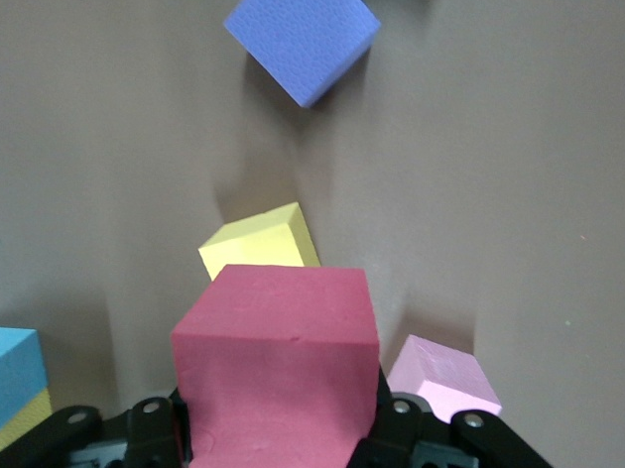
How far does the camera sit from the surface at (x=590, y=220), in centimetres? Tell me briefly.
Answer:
The depth of the surface at (x=590, y=220) is 28.4 cm.
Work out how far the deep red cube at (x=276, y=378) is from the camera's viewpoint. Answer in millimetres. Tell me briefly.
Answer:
The z-distance from the camera to the deep red cube at (x=276, y=378) is 109 mm.
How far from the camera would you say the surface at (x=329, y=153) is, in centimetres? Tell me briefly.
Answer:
The range from the camera to the surface at (x=329, y=153) is 28.3 cm.
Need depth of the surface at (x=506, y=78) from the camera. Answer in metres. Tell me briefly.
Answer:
The surface at (x=506, y=78) appears at a camera distance of 0.261 m.
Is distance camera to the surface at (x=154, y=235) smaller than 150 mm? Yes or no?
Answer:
no
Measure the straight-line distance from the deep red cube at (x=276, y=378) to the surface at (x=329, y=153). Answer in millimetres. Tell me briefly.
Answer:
Between the deep red cube at (x=276, y=378) and the surface at (x=329, y=153), the distance is 202 mm.
